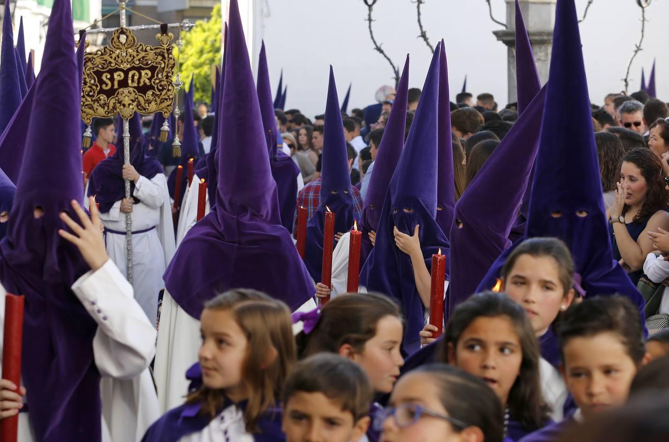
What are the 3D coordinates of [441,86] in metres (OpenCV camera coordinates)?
(0.57, -0.72, 5.80)

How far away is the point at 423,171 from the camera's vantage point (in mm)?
5184

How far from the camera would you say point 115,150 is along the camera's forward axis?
9042mm

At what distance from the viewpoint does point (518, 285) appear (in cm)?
334

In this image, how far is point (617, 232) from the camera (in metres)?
5.30

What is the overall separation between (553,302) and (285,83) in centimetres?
1877

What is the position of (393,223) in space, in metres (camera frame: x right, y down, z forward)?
(0.29, 0.01, 5.28)

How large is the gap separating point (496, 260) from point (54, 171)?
154cm

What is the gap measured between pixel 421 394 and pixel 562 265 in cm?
115

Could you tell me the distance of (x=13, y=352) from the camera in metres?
2.99

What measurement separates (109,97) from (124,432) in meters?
4.30

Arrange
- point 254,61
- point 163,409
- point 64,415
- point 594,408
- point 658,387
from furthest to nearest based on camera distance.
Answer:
point 254,61, point 163,409, point 64,415, point 594,408, point 658,387

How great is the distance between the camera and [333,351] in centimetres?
323

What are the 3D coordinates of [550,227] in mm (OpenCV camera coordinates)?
(761, 22, 3816)

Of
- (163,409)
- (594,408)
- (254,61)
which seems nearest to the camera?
(594,408)

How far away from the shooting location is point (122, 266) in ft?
28.6

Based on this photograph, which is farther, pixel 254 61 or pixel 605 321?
pixel 254 61

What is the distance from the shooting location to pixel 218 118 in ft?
25.9

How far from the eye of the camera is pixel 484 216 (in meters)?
4.35

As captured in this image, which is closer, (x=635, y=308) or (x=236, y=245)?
(x=635, y=308)

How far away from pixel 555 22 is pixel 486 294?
1.51m

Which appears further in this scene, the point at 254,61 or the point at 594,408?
the point at 254,61

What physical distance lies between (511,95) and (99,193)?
6.71 meters
